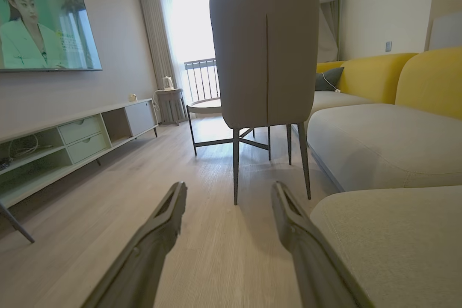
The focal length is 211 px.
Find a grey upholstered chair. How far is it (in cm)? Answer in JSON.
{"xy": [263, 64], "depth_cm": 83.0}
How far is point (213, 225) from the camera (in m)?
1.012
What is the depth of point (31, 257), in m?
0.980
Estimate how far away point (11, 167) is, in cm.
131.8
